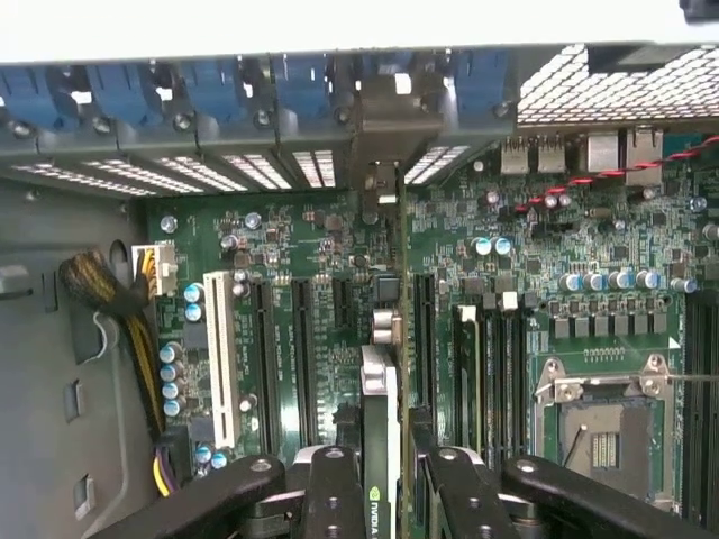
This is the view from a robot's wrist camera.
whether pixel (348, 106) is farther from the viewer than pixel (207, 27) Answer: yes
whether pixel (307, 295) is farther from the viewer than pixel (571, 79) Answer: yes
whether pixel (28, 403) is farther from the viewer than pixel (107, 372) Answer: no
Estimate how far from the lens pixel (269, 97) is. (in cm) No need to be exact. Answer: 11
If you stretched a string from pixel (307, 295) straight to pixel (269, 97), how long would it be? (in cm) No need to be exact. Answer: 12
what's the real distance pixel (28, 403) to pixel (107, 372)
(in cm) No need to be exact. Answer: 5
